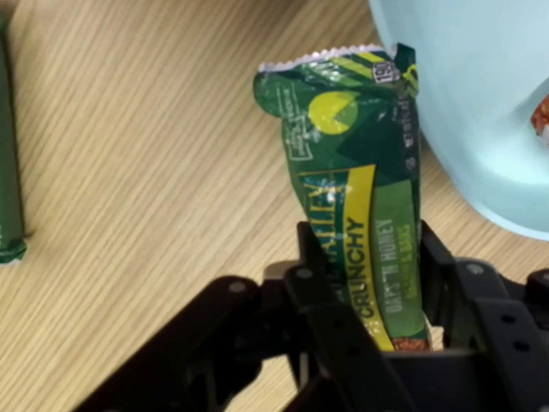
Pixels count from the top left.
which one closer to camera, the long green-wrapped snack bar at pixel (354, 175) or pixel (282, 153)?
The long green-wrapped snack bar at pixel (354, 175)

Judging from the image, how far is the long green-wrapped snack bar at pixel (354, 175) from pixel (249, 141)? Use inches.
3.9 in

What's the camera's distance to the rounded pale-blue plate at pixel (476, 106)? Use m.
0.205 m

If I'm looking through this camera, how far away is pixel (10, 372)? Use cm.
28.4 cm

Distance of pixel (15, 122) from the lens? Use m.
0.223 m

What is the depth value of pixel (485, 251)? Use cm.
23.2 cm

